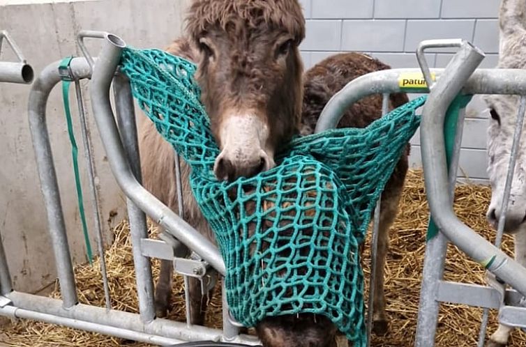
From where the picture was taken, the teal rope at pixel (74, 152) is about 2.01 m away.
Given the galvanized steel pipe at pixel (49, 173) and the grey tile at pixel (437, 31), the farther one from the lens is the grey tile.
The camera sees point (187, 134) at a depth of 1.78 m.
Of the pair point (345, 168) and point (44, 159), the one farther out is point (44, 159).
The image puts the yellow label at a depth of 1.71 m.
